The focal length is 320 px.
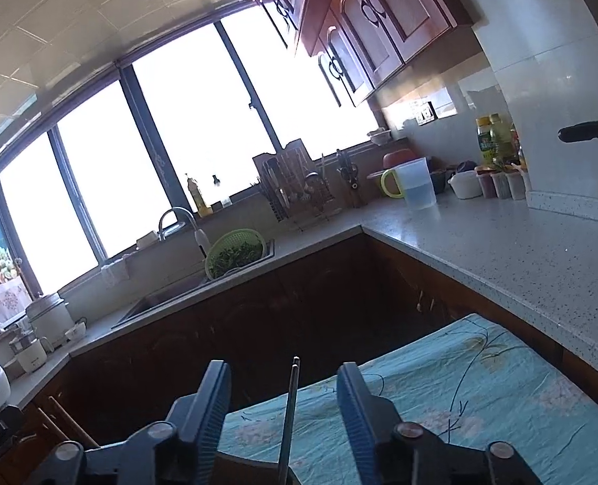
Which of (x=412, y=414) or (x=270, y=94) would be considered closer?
(x=412, y=414)

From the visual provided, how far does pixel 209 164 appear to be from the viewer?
1899 millimetres

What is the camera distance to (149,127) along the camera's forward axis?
1.797m

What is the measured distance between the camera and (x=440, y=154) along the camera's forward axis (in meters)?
1.459

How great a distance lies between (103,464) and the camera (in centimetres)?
5.9

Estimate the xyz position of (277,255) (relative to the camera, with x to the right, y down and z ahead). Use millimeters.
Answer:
(-80, 50, 1239)

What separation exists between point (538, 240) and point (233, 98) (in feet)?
6.192

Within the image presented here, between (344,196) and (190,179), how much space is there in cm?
85.2

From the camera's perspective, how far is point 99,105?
67.76 inches

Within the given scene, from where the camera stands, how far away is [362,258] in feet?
3.928

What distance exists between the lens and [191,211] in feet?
6.014

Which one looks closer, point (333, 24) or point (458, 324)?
point (458, 324)

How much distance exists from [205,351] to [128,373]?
383 millimetres

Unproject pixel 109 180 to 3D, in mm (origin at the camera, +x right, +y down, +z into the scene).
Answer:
(-1205, -437, 1803)

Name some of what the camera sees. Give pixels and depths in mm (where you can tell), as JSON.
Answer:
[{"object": "wooden chopsticks", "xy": [72, 421]}, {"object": "grey L-shaped counter", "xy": [509, 251], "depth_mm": 479}, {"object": "thin grey metal utensil handle", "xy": [289, 424]}]

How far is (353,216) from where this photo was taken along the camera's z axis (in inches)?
52.91

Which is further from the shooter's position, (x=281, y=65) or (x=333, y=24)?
(x=281, y=65)

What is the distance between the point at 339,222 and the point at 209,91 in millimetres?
1265
